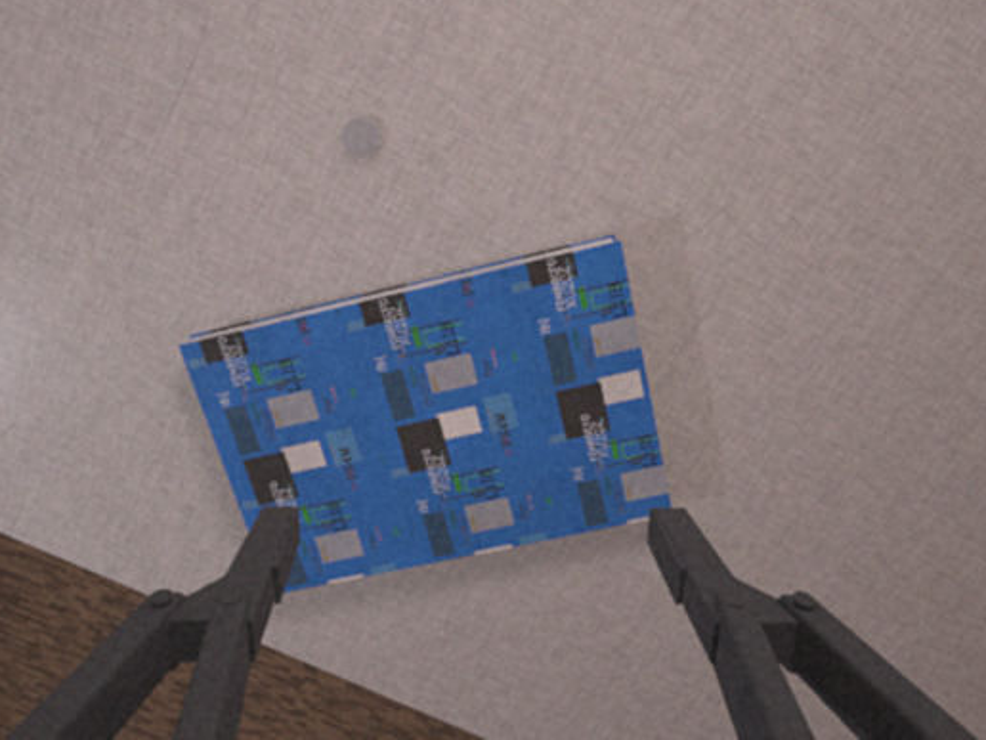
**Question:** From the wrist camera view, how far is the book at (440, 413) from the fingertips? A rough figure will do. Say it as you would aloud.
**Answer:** Eighteen centimetres

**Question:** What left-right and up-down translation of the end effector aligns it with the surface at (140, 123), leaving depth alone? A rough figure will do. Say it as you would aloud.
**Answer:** Left: sixteen centimetres / up: ten centimetres

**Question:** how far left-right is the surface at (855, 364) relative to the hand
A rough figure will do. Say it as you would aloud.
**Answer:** Right: twenty-two centimetres

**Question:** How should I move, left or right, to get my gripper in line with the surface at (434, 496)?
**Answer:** Left

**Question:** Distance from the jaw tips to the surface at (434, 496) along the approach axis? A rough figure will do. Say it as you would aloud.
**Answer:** Seventeen centimetres

